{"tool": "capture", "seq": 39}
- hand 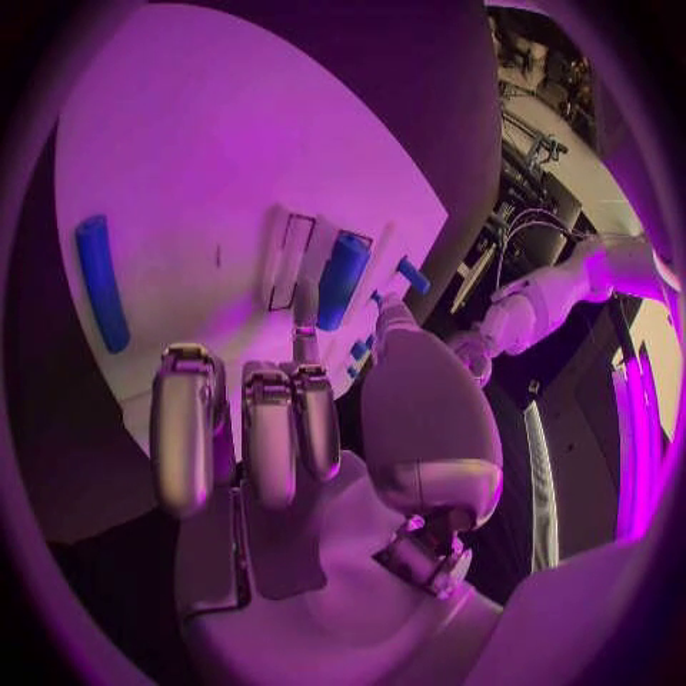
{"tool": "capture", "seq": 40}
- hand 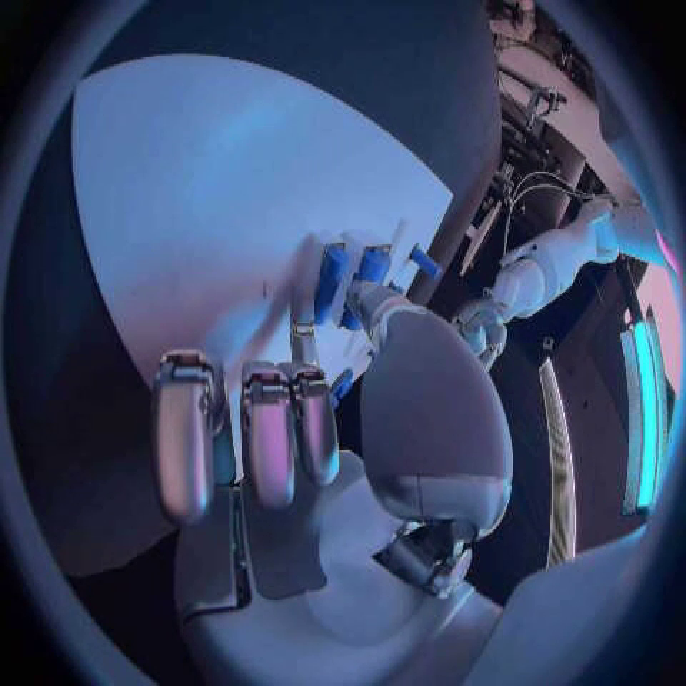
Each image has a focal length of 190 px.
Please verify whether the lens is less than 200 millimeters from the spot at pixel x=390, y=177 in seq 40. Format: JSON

{"result": true}

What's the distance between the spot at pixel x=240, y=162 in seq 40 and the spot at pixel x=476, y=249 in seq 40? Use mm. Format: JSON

{"result_mm": 1722}

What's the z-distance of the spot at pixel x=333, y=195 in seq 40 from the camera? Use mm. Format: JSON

{"result_mm": 108}

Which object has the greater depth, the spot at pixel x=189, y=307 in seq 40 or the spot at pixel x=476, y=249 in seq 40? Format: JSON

{"result": "spot at pixel x=476, y=249 in seq 40"}

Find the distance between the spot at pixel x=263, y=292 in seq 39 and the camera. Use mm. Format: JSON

{"result_mm": 126}

